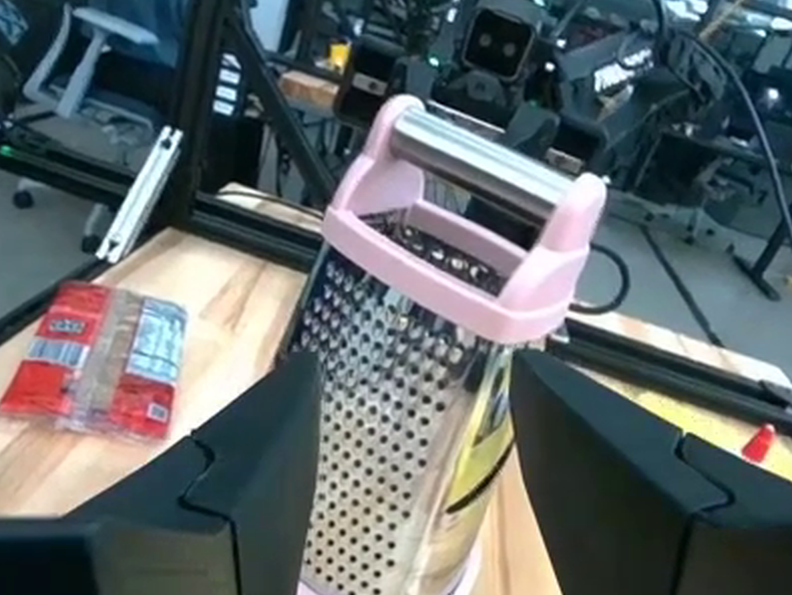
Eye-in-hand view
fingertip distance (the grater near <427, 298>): 16.7 centimeters
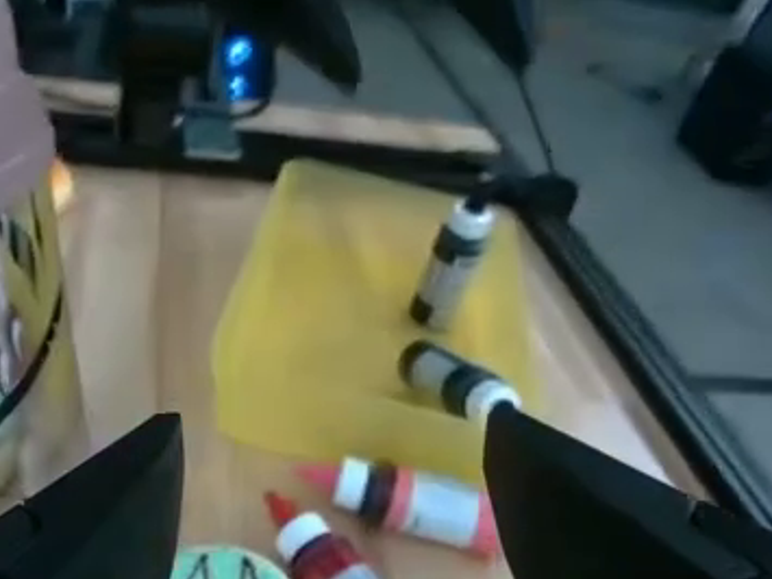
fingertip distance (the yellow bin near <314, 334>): 40.4 centimeters
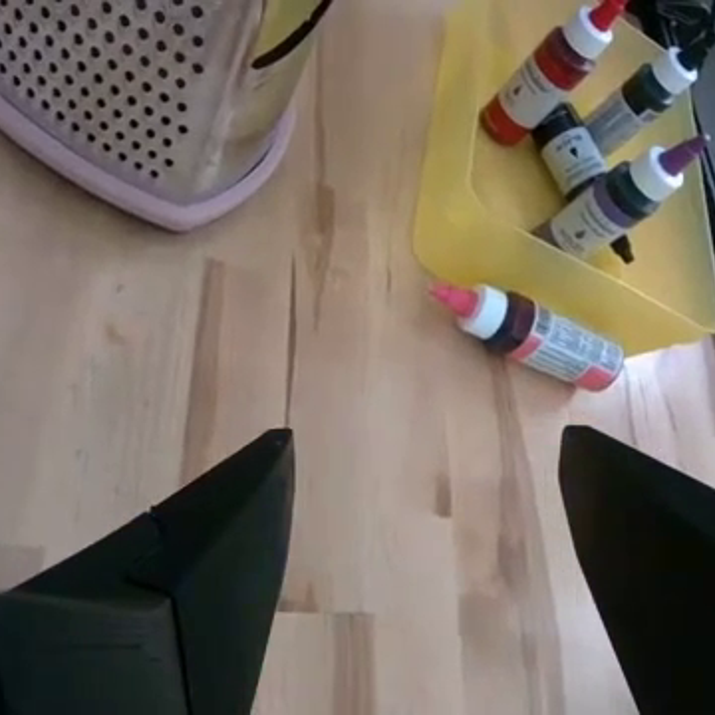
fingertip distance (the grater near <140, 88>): 19.7 centimeters
